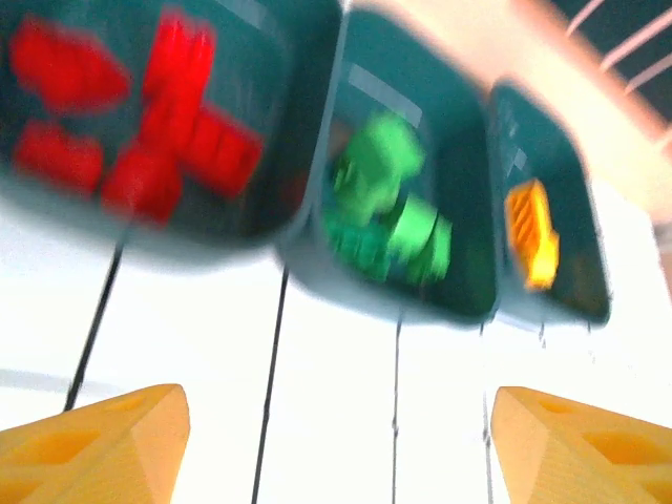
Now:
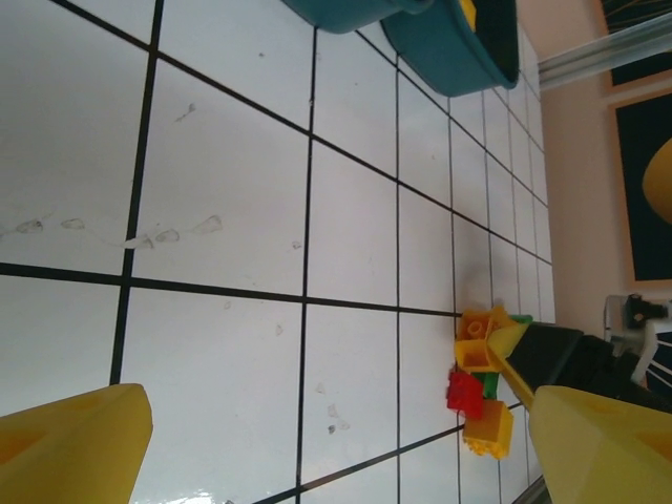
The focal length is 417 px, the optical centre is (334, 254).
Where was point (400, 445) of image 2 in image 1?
out of view
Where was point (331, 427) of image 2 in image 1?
out of view
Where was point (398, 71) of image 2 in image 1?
hidden
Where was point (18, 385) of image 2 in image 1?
out of view
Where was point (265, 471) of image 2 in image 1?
out of view
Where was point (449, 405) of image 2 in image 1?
out of view
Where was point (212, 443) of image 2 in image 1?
out of view
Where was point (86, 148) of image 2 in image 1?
out of view
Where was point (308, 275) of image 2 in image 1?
out of view
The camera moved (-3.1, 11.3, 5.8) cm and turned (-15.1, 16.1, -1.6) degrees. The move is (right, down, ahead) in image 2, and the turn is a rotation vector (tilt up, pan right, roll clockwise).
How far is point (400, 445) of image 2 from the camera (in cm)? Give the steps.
In image 1: out of view, so can't triangulate
Estimated depth: about 29.4 cm
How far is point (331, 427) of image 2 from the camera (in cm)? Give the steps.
In image 1: out of view, so can't triangulate
Estimated depth: about 24.1 cm
